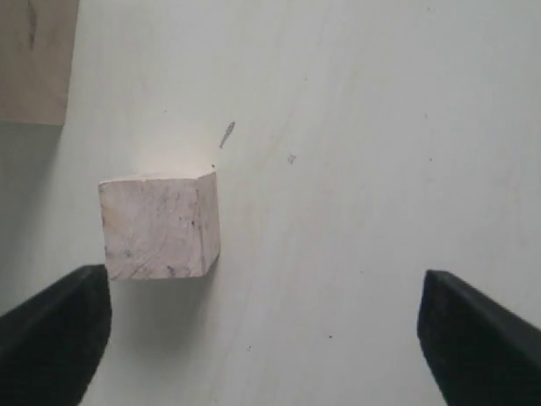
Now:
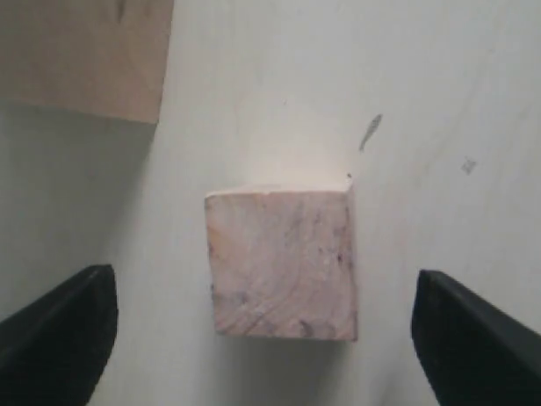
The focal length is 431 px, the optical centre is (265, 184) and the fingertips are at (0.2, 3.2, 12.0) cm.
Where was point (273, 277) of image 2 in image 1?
[148, 238]
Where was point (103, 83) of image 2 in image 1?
[19, 96]
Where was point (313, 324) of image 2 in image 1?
[175, 268]
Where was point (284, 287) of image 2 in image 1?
[156, 245]
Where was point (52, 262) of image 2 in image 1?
out of view
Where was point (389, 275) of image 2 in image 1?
[240, 236]
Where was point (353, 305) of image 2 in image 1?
[202, 252]
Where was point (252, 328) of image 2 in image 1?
[134, 273]
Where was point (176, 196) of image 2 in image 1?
[79, 183]
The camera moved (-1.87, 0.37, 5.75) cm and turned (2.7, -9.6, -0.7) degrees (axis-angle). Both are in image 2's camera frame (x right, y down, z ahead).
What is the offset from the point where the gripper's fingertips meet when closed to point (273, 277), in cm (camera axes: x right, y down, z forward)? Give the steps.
Match in image 1: (148, 238)
Lens distortion: small
Without the rotation = (148, 238) rotated by (-2.7, 9.6, 0.7) degrees = (222, 256)
Shift in x = 222 - 273 = -51 px
Pixels from centre = 222 - 265 = -43 px
Depth = (focal length · move right - pixels from centre · move ahead) / shift = (431 · (-1.87) - (-43) · 5.75) / (-51) = (-805.97 - (-247.25)) / (-51) = -558.72 / (-51) = 11.0 cm
Right of the camera = (x - centre x) · depth / focal length = (273 - 265) · 11.0 / 431 = 0.2 cm
Down from the camera = (y - centre y) · depth / focal length = (277 - 184) · 11.0 / 431 = 2.4 cm
Offset = (right, down, depth) - fingertips = (0.2, 2.4, 11.0) - (0.2, 3.2, 12.0) = (0.0, -0.8, -1.0) cm
Would the fingertips close on that exact spot? maybe
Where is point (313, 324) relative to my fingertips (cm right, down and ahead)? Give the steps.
Match in image 1: (175, 268)
Lens distortion: small
Without the rotation = (175, 268) rotated by (-2.7, 9.6, 0.7) degrees = (247, 287)
Shift in x = 247 - 313 = -66 px
Pixels from centre = 247 - 265 = -18 px
Depth = (focal length · move right - pixels from centre · move ahead) / shift = (431 · (-1.87) - (-18) · 5.75) / (-66) = (-805.97 - (-103.5)) / (-66) = -702.47 / (-66) = 10.6 cm
Right of the camera = (x - centre x) · depth / focal length = (313 - 265) · 10.6 / 431 = 1.2 cm
Down from the camera = (y - centre y) · depth / focal length = (324 - 184) · 10.6 / 431 = 3.4 cm
Offset = (right, down, depth) - fingertips = (1.2, 3.4, 10.6) - (0.2, 3.2, 12.0) = (1.0, 0.2, -1.4) cm
Would the fingertips close on that exact spot? yes
